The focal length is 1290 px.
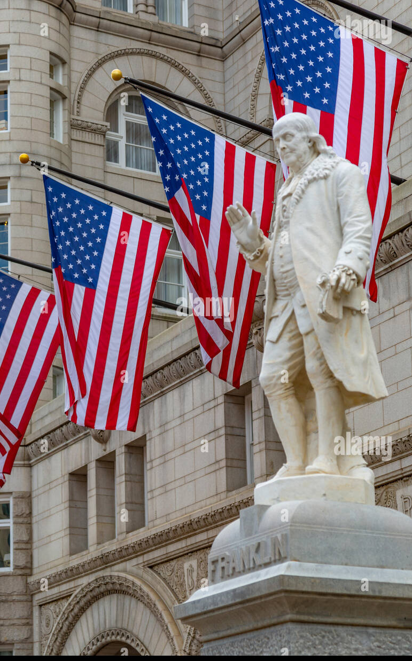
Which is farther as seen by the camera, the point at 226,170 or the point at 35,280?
the point at 35,280

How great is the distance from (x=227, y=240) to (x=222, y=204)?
543 mm

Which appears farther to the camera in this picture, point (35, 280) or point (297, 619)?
point (35, 280)

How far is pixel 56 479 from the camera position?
3174 cm

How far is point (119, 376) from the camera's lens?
2073cm

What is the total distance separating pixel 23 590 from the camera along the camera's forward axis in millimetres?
32393

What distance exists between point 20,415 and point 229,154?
729 cm

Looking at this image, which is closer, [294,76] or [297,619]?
[297,619]

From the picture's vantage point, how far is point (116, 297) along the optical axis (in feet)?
69.1

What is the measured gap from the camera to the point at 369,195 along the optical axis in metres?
17.1

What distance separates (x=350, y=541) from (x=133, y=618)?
62.2 ft

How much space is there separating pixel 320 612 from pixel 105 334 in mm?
12448

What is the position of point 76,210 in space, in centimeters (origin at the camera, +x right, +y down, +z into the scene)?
(-220, -205, 2188)

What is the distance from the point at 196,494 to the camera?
25526mm

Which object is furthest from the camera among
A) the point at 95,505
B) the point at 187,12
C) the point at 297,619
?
the point at 187,12

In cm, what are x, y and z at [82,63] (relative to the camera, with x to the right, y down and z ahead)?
(-362, -782, 3773)

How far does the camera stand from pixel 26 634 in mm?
32047

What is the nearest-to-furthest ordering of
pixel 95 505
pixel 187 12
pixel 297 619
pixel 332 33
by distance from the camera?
pixel 297 619, pixel 332 33, pixel 95 505, pixel 187 12

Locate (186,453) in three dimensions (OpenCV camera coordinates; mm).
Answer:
(-401, 2499, 26105)

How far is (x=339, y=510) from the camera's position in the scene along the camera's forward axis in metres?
8.98

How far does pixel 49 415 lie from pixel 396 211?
14.7m

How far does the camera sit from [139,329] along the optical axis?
20.9 metres

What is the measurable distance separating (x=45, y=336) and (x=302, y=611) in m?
16.4
